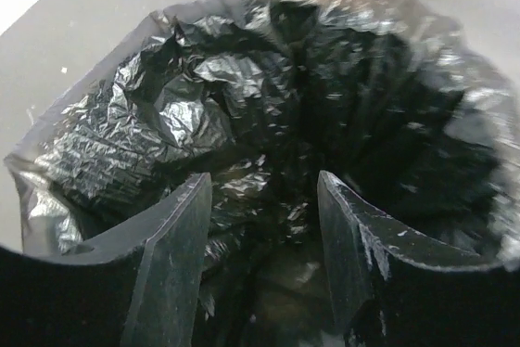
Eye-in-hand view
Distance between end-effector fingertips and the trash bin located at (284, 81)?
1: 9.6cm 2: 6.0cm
1: 9.6cm
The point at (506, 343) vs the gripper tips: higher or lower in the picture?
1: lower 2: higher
1: lower
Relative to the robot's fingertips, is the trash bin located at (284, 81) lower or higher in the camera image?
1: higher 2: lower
1: higher
